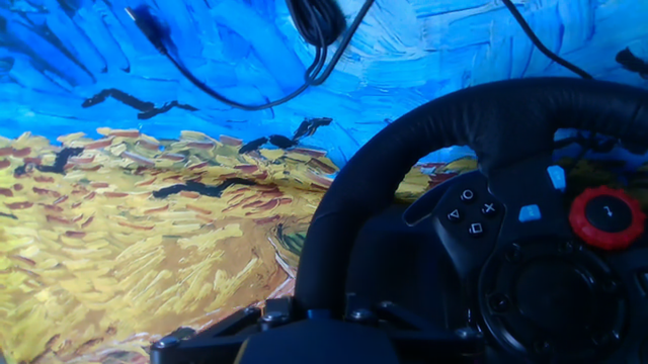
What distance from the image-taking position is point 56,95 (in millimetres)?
444

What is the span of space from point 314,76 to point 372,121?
60mm

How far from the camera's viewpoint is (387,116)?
373 mm

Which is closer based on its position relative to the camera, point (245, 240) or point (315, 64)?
point (315, 64)

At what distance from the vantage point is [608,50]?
31.5 centimetres

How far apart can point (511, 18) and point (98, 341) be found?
602 millimetres

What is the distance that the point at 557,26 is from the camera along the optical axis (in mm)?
316

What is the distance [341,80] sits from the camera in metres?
0.367

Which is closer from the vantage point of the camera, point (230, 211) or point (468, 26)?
point (468, 26)

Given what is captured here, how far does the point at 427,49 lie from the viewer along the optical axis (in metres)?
0.341

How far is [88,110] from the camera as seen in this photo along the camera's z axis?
1.451 feet

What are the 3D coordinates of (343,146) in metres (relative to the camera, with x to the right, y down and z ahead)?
(0.015, -0.027, 0.394)

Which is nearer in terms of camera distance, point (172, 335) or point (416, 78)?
point (416, 78)

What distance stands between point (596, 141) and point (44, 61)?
0.478m

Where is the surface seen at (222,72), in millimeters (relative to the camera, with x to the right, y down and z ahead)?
(-89, -89, 390)

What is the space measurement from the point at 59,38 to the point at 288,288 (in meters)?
0.324

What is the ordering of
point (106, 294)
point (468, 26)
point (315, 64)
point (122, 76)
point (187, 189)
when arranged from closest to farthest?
point (468, 26) → point (315, 64) → point (122, 76) → point (187, 189) → point (106, 294)

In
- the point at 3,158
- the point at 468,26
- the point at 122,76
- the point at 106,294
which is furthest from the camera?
the point at 106,294

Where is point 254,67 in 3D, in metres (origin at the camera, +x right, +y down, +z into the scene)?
(-0.060, -0.091, 0.380)

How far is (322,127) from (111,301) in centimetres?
36.4

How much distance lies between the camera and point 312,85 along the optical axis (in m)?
0.375

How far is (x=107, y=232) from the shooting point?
0.511 m

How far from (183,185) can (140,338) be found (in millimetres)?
245
